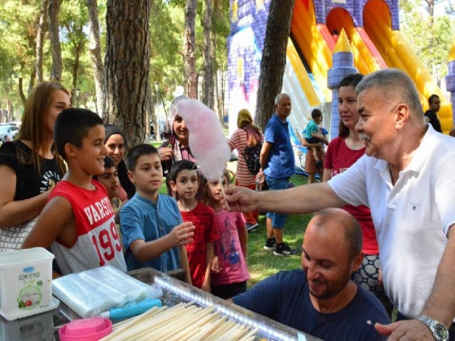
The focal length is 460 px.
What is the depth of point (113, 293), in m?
1.618
